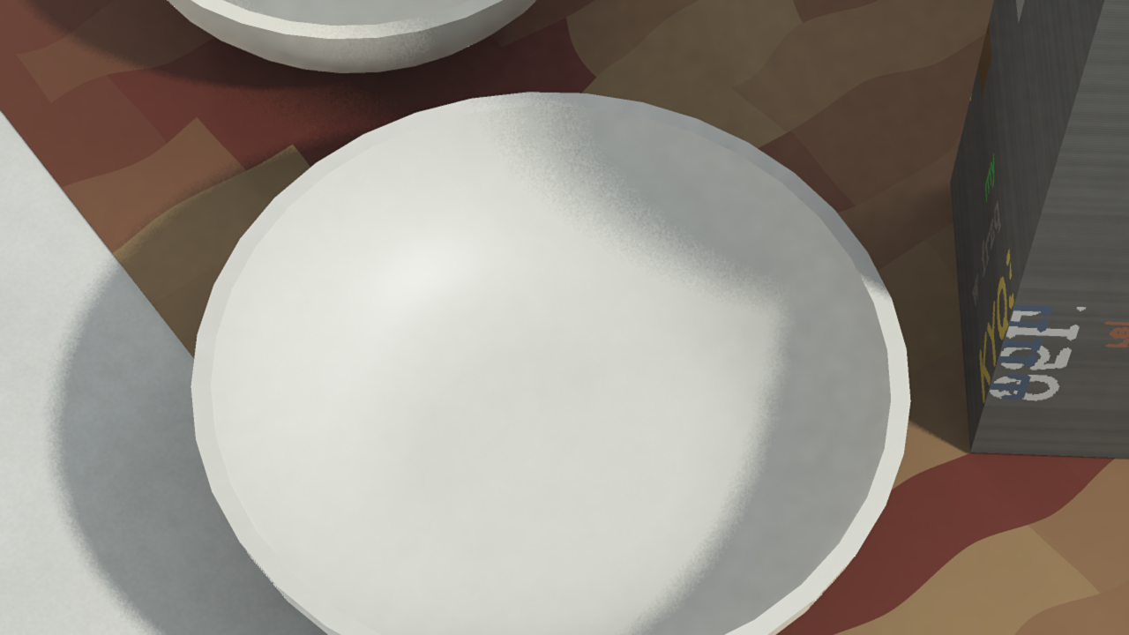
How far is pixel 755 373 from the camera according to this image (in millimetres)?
404

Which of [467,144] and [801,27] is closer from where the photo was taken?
[467,144]

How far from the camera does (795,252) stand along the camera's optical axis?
15.78 inches

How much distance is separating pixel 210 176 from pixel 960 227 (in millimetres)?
133

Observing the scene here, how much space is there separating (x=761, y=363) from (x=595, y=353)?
0.092ft

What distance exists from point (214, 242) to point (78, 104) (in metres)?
0.041

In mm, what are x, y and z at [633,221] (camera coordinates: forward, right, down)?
(414, 12, -16)

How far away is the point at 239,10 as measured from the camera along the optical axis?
418mm

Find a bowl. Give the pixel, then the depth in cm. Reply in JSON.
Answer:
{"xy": [550, 379], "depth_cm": 40.6}

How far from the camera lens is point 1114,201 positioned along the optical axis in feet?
1.137

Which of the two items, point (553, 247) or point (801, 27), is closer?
point (553, 247)

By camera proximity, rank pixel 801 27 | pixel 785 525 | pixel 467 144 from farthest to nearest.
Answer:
1. pixel 801 27
2. pixel 467 144
3. pixel 785 525

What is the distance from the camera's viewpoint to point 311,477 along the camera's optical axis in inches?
15.32

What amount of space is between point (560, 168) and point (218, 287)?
0.213 ft

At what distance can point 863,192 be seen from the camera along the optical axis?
1.428ft

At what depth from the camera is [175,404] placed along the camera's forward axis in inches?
16.04

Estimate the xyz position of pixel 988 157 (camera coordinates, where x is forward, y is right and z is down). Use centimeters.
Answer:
(39.6, 6.9, -2.6)

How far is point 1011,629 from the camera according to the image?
386 millimetres
